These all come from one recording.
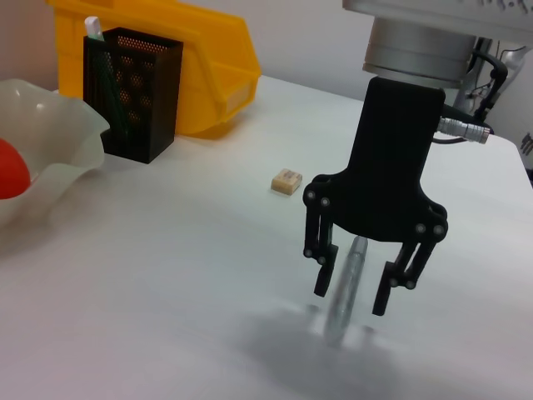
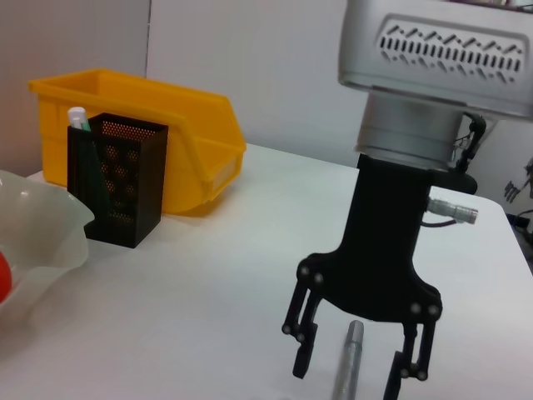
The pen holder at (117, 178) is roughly 95 millimetres across.
